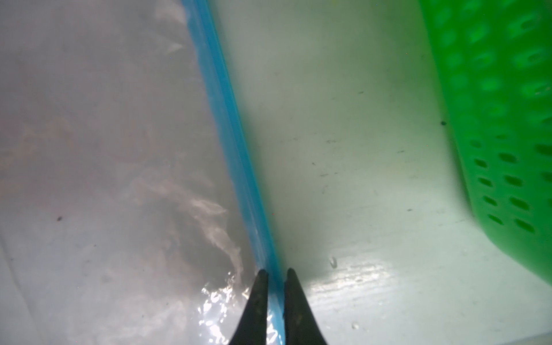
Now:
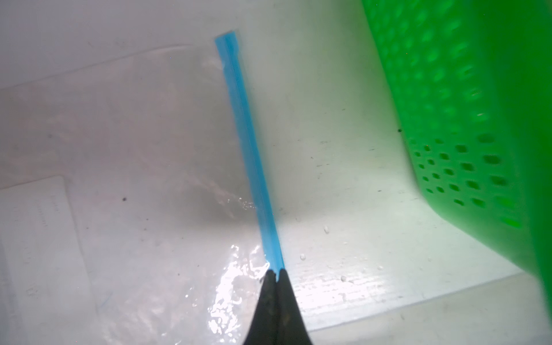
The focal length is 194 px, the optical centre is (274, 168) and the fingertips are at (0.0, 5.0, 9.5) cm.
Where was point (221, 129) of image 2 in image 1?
[190, 115]
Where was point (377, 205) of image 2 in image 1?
[405, 229]
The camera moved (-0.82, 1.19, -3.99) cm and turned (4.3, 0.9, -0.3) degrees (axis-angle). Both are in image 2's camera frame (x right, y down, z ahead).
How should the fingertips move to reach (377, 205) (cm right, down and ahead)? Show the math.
Match in image 1: (405, 229)
Lens distortion: small
Without the rotation = (405, 229) rotated by (-4.3, -0.9, 0.3) degrees = (404, 245)
Disparity in y = 245 - 205 = 40 px
Pixels from centre = 245 - 168 = 77 px
Depth = (focal length × move down - pixels from centre × move ahead) / disparity = (194 × 1.19 - 77 × (-3.99)) / 40 = (230.86 - (-307.23)) / 40 = 538.09 / 40 = 13.5 cm
Right of the camera ≈ 7.2 cm
Down from the camera ≈ 2.4 cm
From the fingertips = (right, down, depth) - fingertips = (7.2, 2.4, 13.5) - (0.0, 5.0, 9.5) = (7.2, -2.6, 4.0) cm
Between the fingers? no
